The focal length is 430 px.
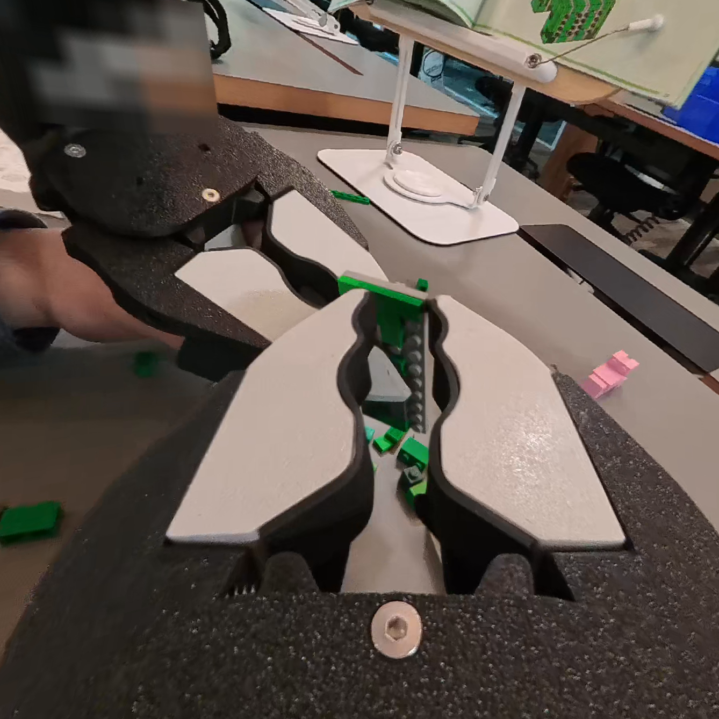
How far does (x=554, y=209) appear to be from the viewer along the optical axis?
58.2 cm

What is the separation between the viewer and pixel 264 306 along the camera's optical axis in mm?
153

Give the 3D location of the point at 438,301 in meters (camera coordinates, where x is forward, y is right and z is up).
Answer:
(0.116, 0.022, 0.016)

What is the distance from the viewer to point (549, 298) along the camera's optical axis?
0.391 metres

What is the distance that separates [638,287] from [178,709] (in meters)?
0.532

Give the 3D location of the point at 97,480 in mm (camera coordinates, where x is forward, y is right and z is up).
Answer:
(197, -109, -49)

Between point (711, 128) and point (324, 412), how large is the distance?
1845mm

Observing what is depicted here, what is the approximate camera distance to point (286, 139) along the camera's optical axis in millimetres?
531

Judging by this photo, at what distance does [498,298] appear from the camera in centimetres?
37.2

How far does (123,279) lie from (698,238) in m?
2.094

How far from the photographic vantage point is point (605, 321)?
15.07 inches

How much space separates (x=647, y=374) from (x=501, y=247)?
194 mm

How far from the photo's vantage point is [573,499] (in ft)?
0.219

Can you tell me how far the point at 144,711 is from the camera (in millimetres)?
48

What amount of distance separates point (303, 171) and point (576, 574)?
177mm

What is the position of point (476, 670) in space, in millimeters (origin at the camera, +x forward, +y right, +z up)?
(48, 13, -33)

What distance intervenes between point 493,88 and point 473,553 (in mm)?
2885

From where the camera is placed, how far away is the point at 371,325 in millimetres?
123
